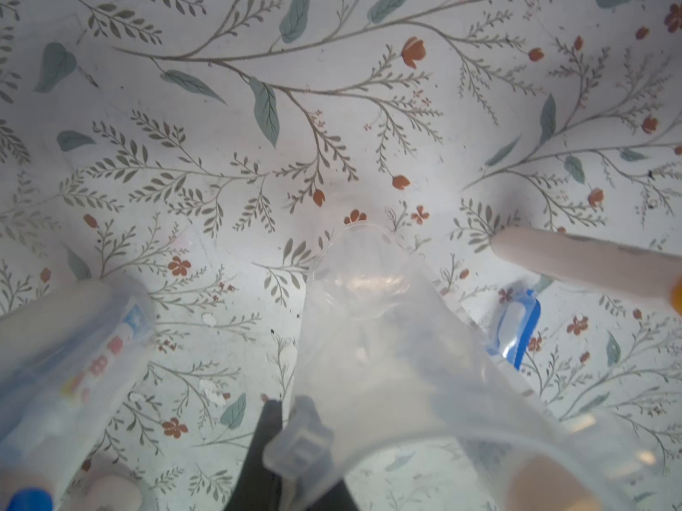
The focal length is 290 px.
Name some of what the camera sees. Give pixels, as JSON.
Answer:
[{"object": "empty clear plastic cup", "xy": [368, 336]}]

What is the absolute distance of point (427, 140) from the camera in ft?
0.646

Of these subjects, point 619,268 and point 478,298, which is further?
point 478,298

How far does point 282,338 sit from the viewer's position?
210 millimetres

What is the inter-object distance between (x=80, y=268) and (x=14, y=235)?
46mm

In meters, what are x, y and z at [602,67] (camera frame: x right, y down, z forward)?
(0.161, -0.111, 0.207)

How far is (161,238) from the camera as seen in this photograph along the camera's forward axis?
0.178m

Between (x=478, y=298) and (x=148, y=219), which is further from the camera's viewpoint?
(x=478, y=298)

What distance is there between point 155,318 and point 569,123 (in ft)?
1.010

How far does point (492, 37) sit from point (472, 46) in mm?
12

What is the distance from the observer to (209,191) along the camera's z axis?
0.583ft

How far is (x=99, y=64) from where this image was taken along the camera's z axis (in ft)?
0.490

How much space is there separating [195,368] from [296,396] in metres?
0.148

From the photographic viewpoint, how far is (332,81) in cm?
17.7

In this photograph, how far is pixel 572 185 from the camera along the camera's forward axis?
0.731ft

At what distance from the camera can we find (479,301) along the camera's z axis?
23.1 cm

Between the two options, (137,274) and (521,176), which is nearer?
(137,274)

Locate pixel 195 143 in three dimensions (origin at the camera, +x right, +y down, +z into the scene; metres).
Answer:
(-0.093, -0.067, 0.170)
